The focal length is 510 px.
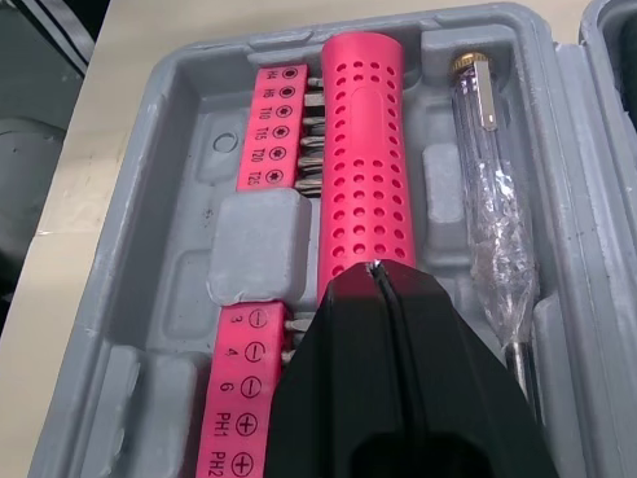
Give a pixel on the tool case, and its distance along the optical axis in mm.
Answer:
(174, 241), 149 mm

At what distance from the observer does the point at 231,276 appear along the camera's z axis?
12.4 centimetres

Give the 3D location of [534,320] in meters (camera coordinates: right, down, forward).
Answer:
(0.048, 0.018, 0.112)

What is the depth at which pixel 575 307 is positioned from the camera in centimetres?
10.7

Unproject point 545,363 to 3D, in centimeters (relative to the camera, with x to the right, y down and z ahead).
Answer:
(4.8, 2.6, 10.7)

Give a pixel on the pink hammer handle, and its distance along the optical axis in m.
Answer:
[363,165], 0.131 m

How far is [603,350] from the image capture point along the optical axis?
0.335ft

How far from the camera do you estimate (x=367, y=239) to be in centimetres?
12.0

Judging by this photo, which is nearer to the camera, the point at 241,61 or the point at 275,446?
the point at 275,446

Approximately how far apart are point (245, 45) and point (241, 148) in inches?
1.43

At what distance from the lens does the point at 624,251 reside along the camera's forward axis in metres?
0.11

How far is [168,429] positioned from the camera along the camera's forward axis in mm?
117

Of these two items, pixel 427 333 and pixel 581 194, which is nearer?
pixel 427 333

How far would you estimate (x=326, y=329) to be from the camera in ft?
0.24

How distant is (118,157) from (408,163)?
10.4 cm

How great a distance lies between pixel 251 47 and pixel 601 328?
0.428 ft

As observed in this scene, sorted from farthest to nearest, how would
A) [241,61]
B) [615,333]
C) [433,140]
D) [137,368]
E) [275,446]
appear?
[241,61] → [433,140] → [137,368] → [615,333] → [275,446]

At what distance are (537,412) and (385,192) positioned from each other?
59 mm

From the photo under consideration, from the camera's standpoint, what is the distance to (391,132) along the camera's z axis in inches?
5.41
